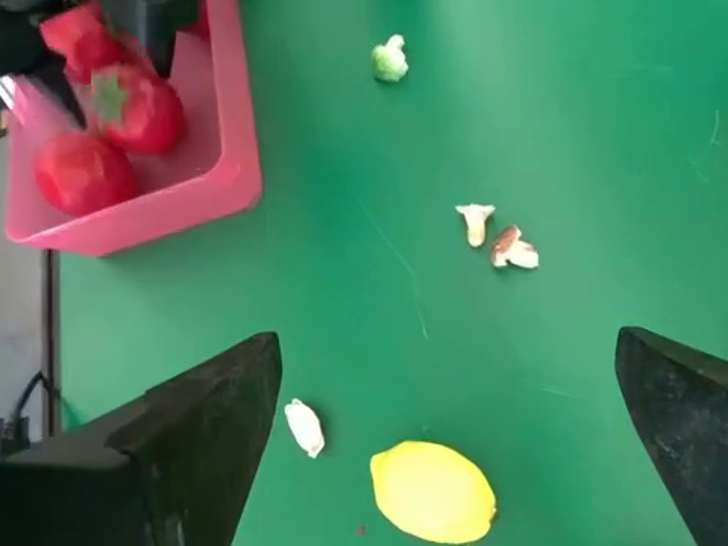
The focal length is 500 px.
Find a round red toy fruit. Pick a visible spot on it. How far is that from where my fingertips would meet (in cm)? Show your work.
Where the fingertips would meet: pixel (441, 356), depth ~ 10.9 cm
Round red toy fruit: pixel (140, 111), depth ~ 37.5 cm
Ahead = object depth - fingertip depth = 37.5 - 10.9 = 26.6 cm
Right of the fingertips ~ -20.3 cm
Down from the fingertips ~ -14.1 cm
Total distance = sqrt(ahead**2 + right**2 + down**2) = sqrt(26.6**2 + (-20.3)**2 + (-14.1)**2) = 36.3 cm
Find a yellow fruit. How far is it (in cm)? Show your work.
Position in the image: (433, 490)
Edge pixels: (375, 492), (492, 492)
Span in the image = 492 - 375 = 117 px
Actual span ~ 6.5 cm
Distance = focal length * actual span / span in the image = 500 * 6.5 / 117 = 27.8 cm
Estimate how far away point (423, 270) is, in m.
0.345
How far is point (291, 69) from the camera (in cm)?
42.9
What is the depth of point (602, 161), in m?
0.335
